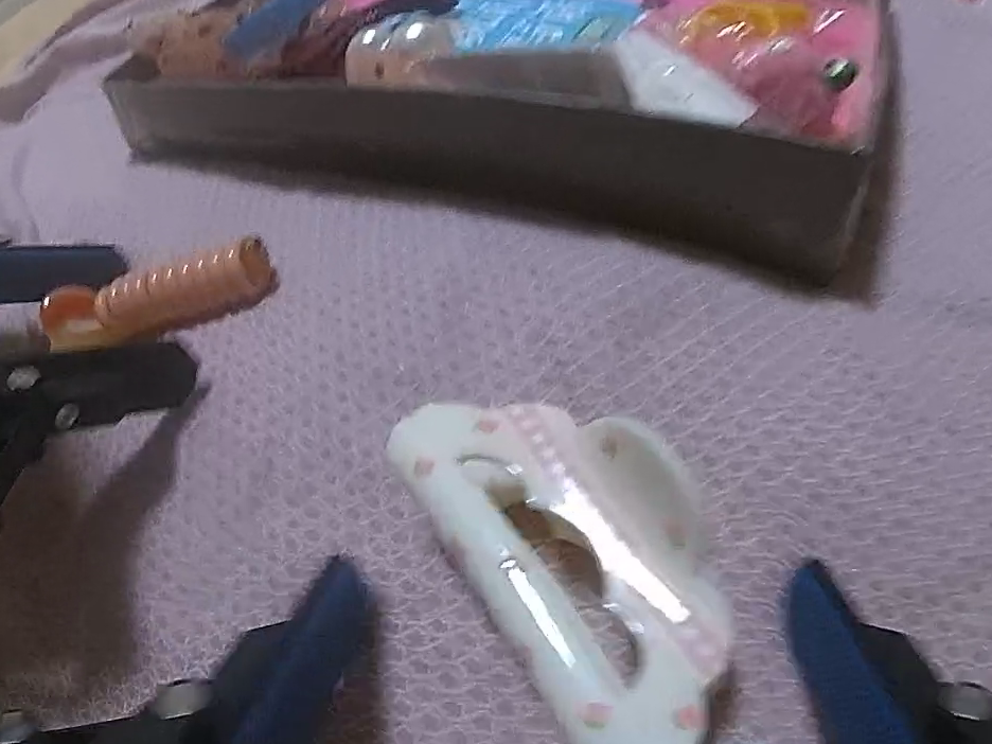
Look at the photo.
1. Report the depth value at the white clip.
a) 6.4 cm
b) 10.4 cm
c) 4.0 cm
b)
2. Does the white clip measure less than 5 cm from side to side?
a) No
b) Yes
b)
